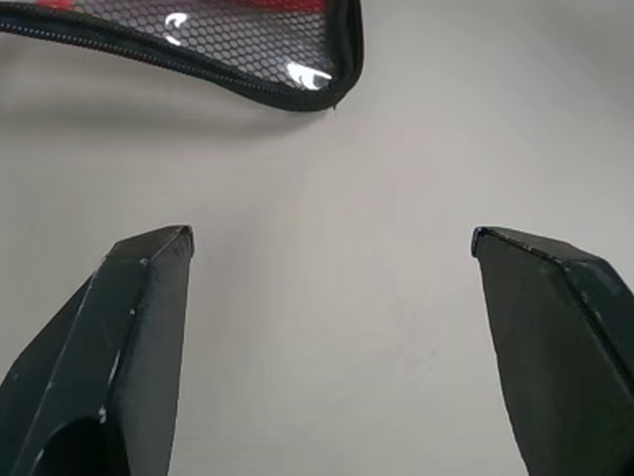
1. From this vantage point, how far off is the spot at (x=357, y=87)?
a. 0.115m
b. 0.244m
b
2. What's the depth to the spot at (x=378, y=352)?
a. 0.194m
b. 0.291m
a
3. Find the distance between the spot at (x=357, y=347) and the camera.
a. 0.092m
b. 0.021m
c. 0.044m
d. 0.194m
d
4. how far away is the spot at (x=326, y=292) from the camera in this shot
a. 0.537m
b. 0.203m
c. 0.330m
d. 0.125m
b
5. From where this photo was taken, how far away is the spot at (x=109, y=383)?
a. 0.031m
b. 0.015m
c. 0.062m
c
6. Which is more close to camera, the spot at (x=0, y=393) or the spot at (x=140, y=46)?
a. the spot at (x=140, y=46)
b. the spot at (x=0, y=393)
b
